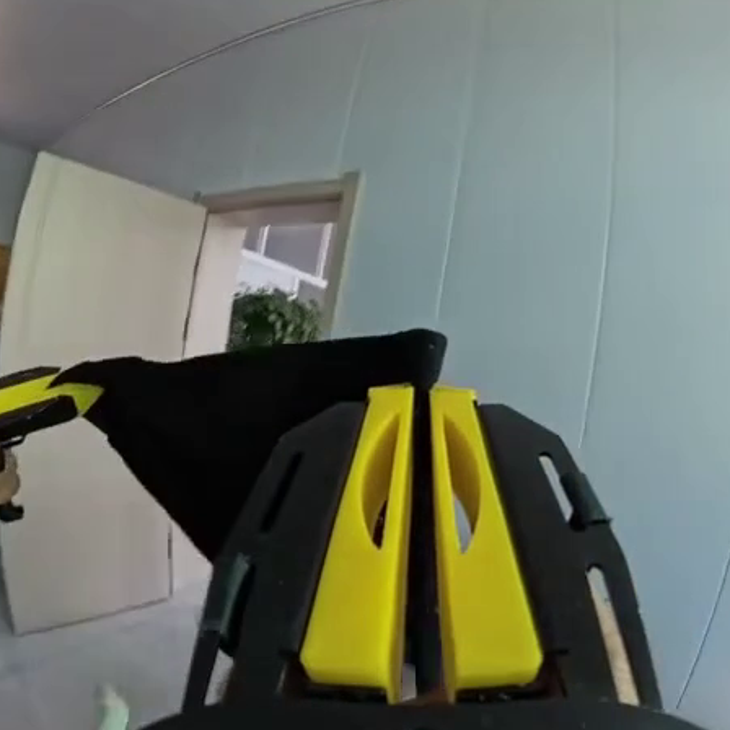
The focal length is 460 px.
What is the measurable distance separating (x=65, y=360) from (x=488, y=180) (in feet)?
8.109

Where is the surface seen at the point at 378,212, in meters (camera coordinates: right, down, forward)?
(0.059, -0.793, 2.317)

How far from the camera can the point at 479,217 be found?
6.690 feet

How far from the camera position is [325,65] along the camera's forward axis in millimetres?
2708

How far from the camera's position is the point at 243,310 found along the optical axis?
3.406 m

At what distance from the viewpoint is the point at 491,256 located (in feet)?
6.522

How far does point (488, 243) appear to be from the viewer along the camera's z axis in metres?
2.004

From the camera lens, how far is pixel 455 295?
2.052 m

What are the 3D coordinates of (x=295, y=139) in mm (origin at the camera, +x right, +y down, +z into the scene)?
(-462, -1412, 2700)

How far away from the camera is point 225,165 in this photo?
9.779 ft

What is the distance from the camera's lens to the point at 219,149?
3057mm

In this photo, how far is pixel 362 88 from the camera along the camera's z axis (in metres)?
2.511

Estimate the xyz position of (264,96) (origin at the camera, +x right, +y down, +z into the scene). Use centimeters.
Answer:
(-74.8, -188.2, 292.8)

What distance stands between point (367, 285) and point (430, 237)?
0.397m
